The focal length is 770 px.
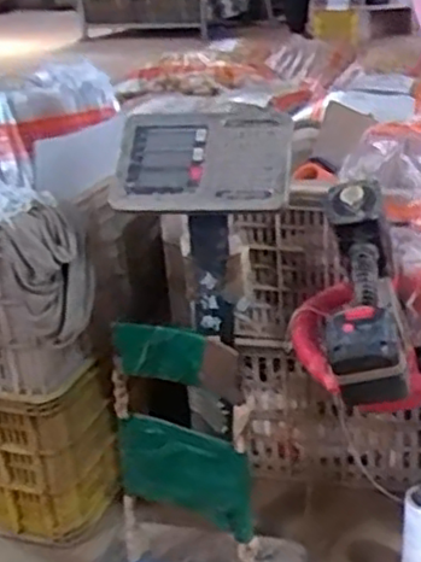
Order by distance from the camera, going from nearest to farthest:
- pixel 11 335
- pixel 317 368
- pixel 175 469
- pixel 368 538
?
pixel 317 368 → pixel 175 469 → pixel 11 335 → pixel 368 538

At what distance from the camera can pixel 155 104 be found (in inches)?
81.77

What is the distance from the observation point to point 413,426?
136.0 centimetres

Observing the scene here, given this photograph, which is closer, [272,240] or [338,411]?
[272,240]

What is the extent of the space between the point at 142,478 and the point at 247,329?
35.7 centimetres

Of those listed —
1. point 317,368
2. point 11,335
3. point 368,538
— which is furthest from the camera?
point 368,538

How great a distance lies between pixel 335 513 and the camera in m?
1.32

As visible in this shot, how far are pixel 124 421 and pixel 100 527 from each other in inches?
17.36

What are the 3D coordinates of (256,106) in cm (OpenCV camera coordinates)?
(10.2, -38.8, 169.2)

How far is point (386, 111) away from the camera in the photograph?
1597 mm

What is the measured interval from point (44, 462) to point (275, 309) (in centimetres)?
45.6

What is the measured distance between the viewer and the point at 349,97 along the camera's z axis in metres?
1.62

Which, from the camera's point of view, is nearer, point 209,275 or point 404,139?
point 209,275

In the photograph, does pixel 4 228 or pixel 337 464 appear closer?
pixel 4 228

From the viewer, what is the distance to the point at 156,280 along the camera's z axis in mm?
1581

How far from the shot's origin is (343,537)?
1.34 metres

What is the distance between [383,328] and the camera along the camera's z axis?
0.79m

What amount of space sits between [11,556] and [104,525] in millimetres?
160

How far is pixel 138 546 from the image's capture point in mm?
1190

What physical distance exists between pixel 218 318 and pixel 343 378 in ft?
1.26

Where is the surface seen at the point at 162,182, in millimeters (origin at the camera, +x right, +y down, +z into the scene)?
(-67, -138, 1081)

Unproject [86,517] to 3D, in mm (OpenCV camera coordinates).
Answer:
(-209, 401, 1370)

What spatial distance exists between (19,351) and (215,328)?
30.3 cm
